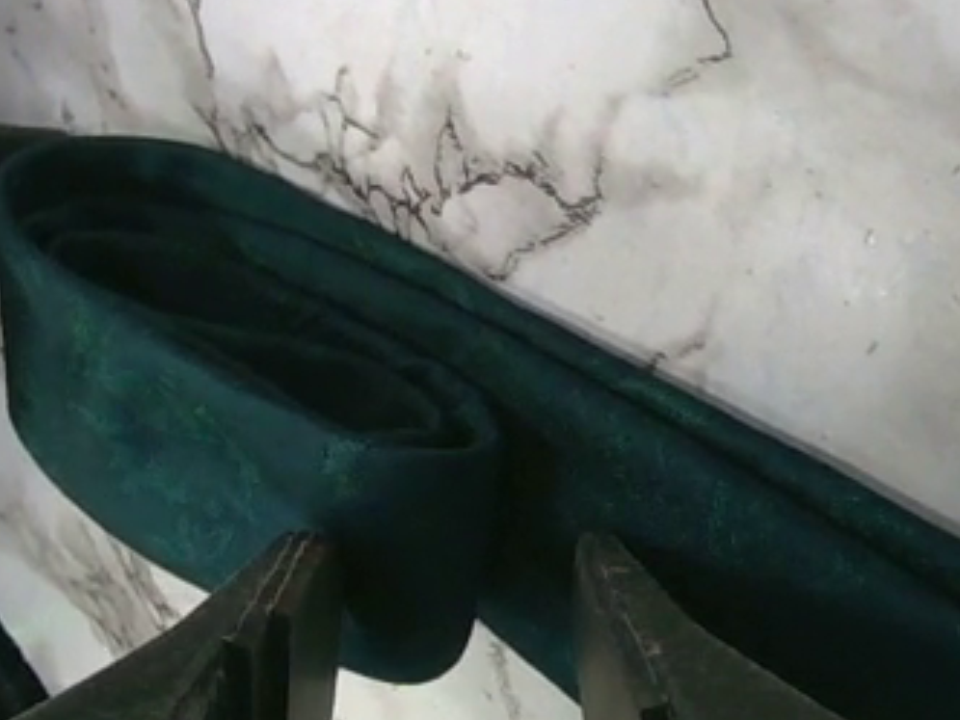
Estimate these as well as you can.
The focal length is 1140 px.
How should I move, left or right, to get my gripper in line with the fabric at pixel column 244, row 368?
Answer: Left.
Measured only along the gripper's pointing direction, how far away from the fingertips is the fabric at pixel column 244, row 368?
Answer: 26mm.
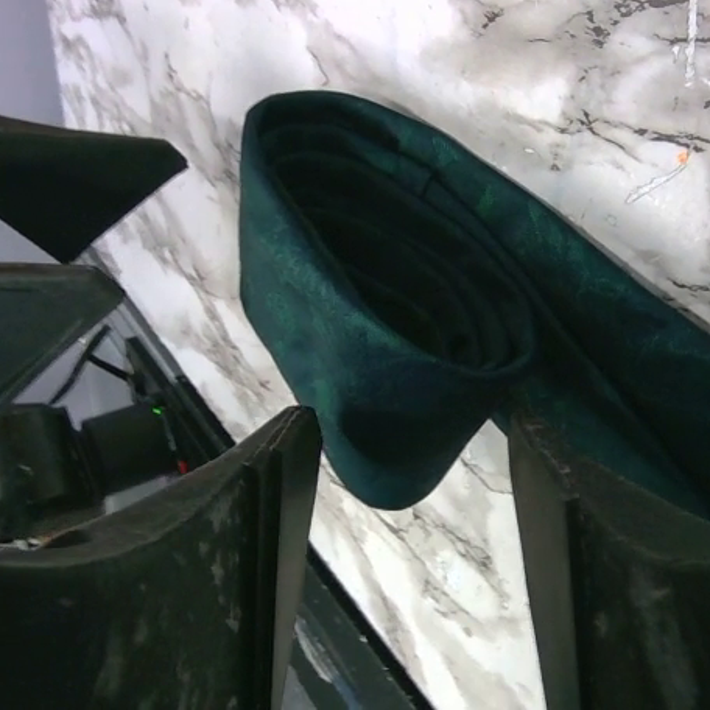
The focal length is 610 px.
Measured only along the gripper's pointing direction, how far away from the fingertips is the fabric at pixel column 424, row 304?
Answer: 43mm.
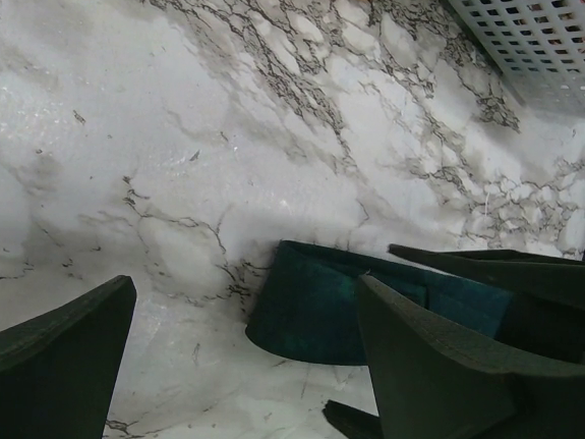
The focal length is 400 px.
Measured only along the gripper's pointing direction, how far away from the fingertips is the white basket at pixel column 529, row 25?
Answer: 173mm.
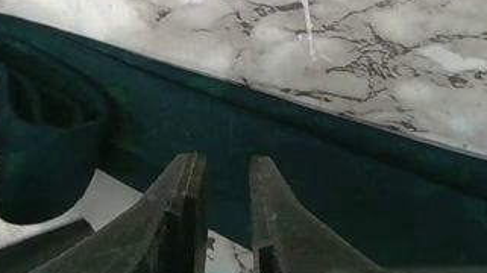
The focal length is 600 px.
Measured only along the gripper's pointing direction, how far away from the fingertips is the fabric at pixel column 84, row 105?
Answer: 53mm.
